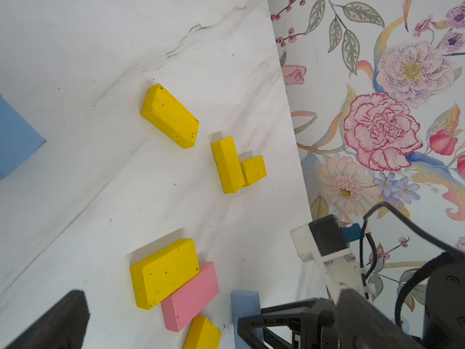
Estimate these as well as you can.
Suppose a toy car drives from the yellow block at pixel (161, 273) straight to the photo's left side. Does it have to cross the middle of the photo?
(A) no (B) yes
A
To nest the small blue block at pixel (246, 302) onto the yellow block at pixel (161, 273), which horizontal direction must the small blue block at pixel (246, 302) move as the camera sees it: right or left?
(A) left (B) right
A
